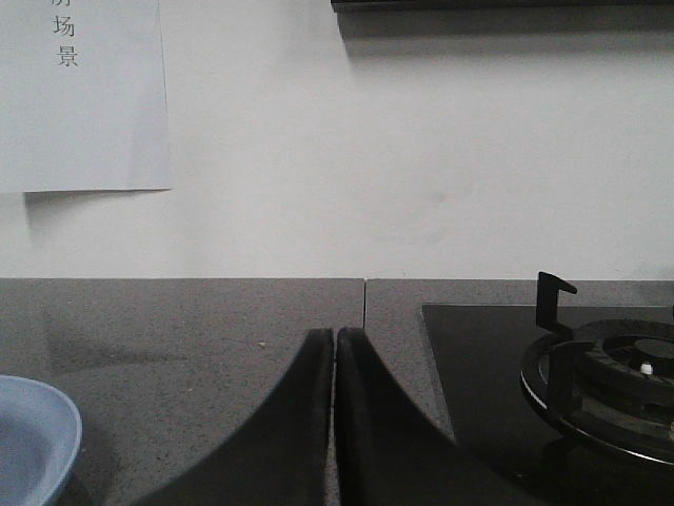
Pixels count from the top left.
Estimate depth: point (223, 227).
About 66.4 centimetres.
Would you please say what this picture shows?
It shows a speckled grey kitchen counter with a black gas hob on the right and part of a blue rounded item on the left, seen past dark gripper fingers.
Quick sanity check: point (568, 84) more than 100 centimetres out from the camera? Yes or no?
No.
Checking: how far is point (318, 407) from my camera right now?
About 8.4 centimetres.
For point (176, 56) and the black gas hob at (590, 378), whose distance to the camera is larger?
Point (176, 56).
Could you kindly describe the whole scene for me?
A speckled dark grey counter runs along a plain pale wall, with a black gas hob set into it on the right and part of a blue, rounded item at the left edge. A white sheet of paper with Chinese characters hangs on the wall at the upper left, and the underside of something dark is visible at the top right. Two dark gripper fingers reach in from the bottom centre.
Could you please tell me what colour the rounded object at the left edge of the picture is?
Light greyish blue.
